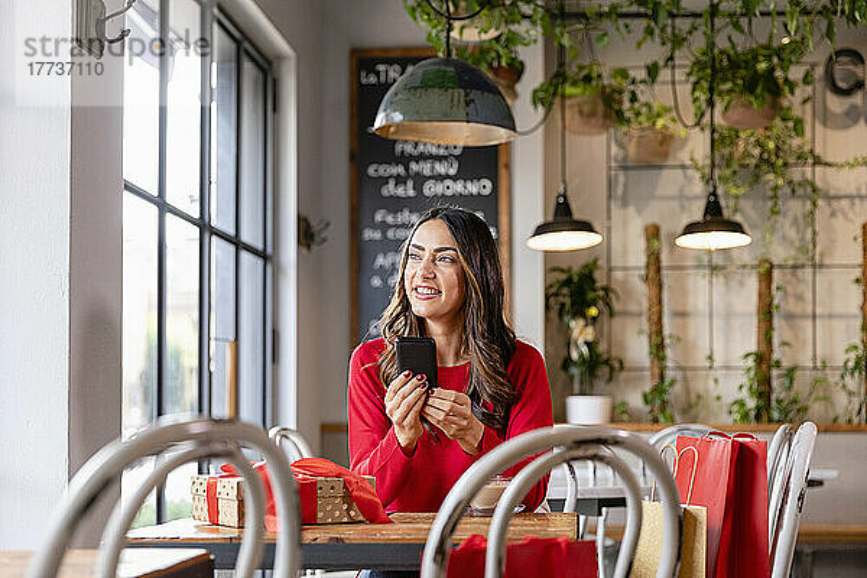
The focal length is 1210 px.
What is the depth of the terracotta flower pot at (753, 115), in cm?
550.8
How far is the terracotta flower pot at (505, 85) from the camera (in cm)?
523.4
